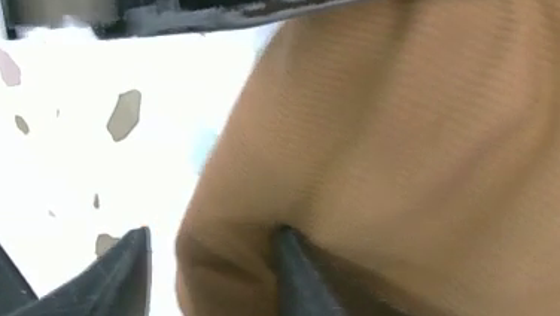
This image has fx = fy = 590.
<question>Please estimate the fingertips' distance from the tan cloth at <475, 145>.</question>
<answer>The gap is 67 mm.</answer>
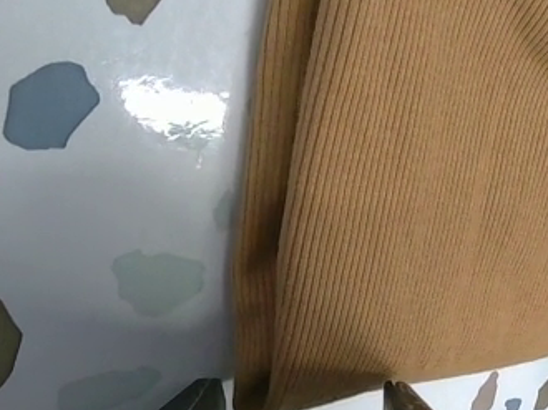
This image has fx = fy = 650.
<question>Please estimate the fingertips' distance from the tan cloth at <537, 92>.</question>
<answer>The gap is 84 mm.</answer>
